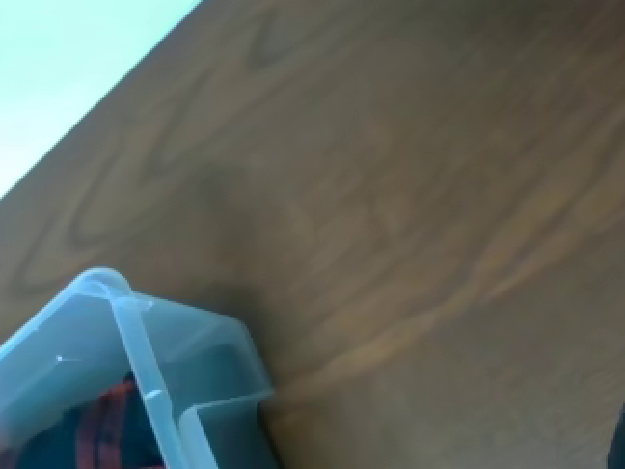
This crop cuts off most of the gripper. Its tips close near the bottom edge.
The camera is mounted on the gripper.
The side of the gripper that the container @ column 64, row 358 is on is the left.
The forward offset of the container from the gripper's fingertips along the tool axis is twenty-seven centimetres.
